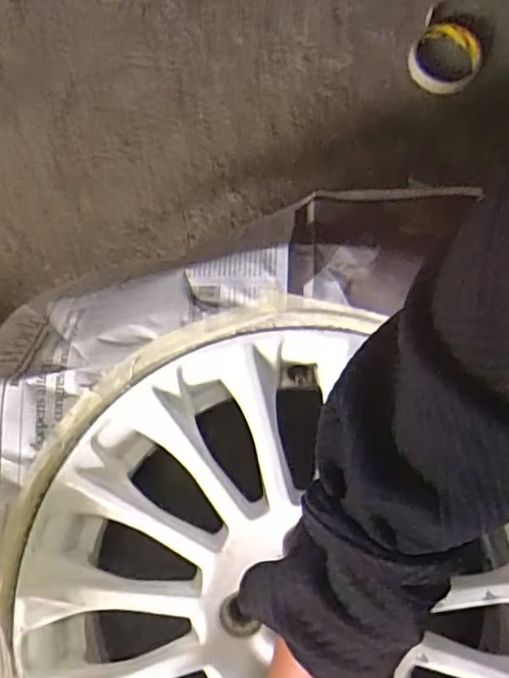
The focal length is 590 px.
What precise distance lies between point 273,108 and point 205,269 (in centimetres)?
36.8

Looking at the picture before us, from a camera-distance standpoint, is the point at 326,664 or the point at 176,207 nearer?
the point at 326,664

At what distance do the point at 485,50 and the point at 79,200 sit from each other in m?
0.542

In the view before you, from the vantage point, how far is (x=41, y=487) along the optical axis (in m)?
0.443

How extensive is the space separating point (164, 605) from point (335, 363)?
23.0cm

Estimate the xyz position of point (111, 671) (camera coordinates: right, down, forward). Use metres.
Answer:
(-0.107, 0.249, 0.429)

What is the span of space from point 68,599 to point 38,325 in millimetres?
223

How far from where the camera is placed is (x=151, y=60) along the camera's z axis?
29.53 inches

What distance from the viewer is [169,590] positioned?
1.440 ft

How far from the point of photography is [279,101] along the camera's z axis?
0.752 meters

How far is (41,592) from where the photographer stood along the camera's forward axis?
0.432m

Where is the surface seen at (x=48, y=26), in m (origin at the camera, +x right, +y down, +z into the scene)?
(-0.265, -0.402, 0.766)

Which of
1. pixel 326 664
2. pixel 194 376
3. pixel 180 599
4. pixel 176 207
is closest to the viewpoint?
pixel 326 664

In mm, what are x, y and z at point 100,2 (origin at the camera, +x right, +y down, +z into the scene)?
(-203, -442, 785)

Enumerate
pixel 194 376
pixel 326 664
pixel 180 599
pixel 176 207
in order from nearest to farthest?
pixel 326 664 → pixel 180 599 → pixel 194 376 → pixel 176 207

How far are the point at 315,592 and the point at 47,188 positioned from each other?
1.981 feet

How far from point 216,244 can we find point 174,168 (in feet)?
0.389

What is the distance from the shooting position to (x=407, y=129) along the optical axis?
0.762 metres

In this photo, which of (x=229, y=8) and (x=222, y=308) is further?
(x=229, y=8)

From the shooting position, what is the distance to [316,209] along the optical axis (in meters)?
0.519

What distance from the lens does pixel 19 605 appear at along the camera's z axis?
43.2cm

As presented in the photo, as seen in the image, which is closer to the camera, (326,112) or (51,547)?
(51,547)

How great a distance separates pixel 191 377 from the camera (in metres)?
0.479
